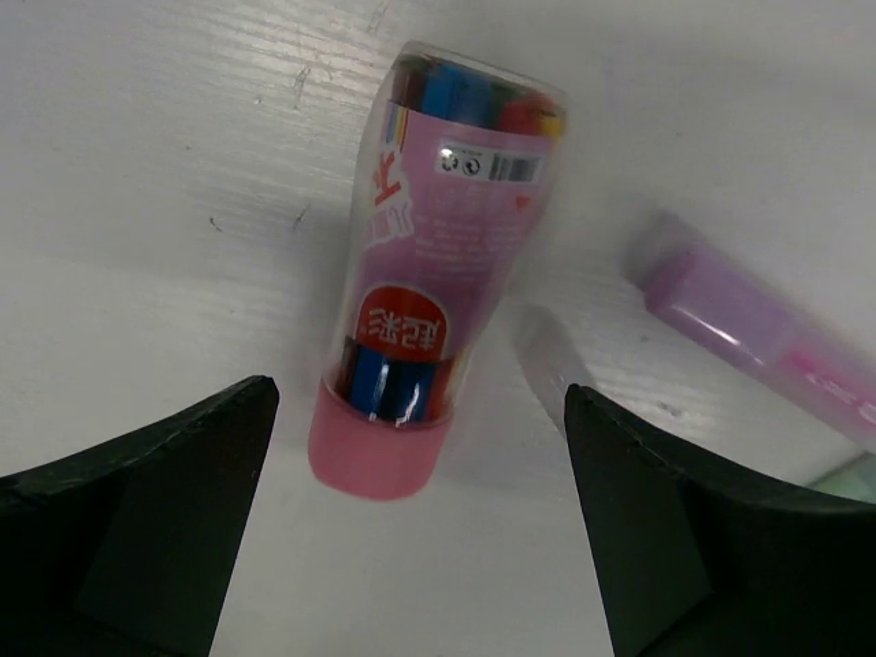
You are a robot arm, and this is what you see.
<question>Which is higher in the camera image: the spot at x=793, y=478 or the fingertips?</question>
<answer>the fingertips</answer>
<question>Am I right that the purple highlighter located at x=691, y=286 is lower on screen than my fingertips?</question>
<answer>no</answer>
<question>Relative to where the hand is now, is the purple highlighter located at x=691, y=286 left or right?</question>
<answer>right</answer>
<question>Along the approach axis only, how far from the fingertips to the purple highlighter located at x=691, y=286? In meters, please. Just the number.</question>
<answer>0.033</answer>
